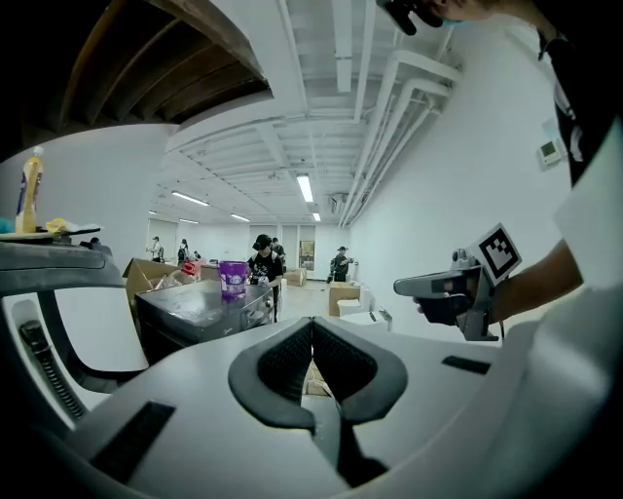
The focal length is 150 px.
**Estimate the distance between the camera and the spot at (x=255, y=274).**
~1.67 meters

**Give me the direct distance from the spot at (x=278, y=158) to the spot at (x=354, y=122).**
~1.23 meters

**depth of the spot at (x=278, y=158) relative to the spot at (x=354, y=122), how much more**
~0.85 meters

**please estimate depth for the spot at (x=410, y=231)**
~1.47 meters

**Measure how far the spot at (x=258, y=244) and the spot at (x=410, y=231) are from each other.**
~1.74 meters

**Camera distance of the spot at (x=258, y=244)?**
~1.62 meters

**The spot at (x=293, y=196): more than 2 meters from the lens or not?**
yes

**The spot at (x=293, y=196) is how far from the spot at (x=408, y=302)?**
~3.60 meters

